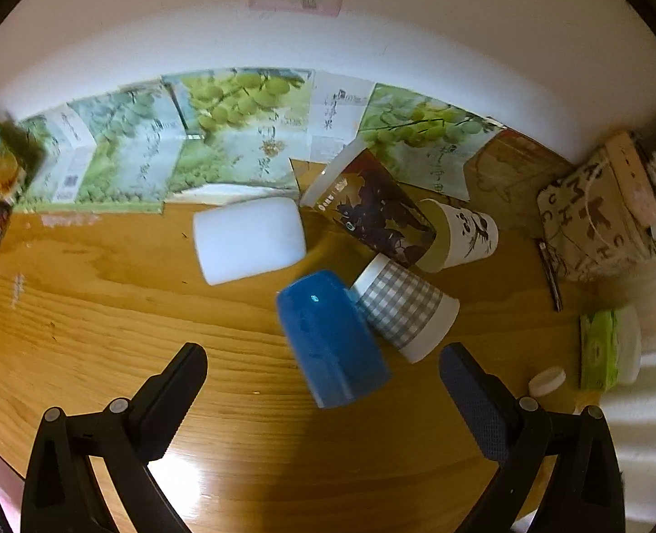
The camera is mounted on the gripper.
How far does the camera sit from the dark printed cup at (372, 209)? Tell me briefly.
It's 0.223 m away.

Work out how far the wooden table at (93, 325) is from the camera's viewpoint. Tell me briefly.
Approximately 0.208 m.

Need the farther of the white panda cup at (467, 234) and the blue cup at (331, 339) from the camera. Tell me briefly.
The white panda cup is deeper.

At what distance from the camera does the grey checked paper cup at (404, 314) appear? Tell me briefly.
Close to 0.210 m.

Estimate how far from the lens the spot at pixel (200, 44) is. Tell me briefly.
Looks like 0.167 m.

Roughly how far is the wooden table at (93, 325) from the grey checked paper cup at (404, 314) in the actual scene? Tell me briefly.
I'd say 0.301 m.

What's the distance to the spot at pixel (308, 29) from the camera position? Tell me briefly.
The spot at pixel (308, 29) sits about 0.166 m away.

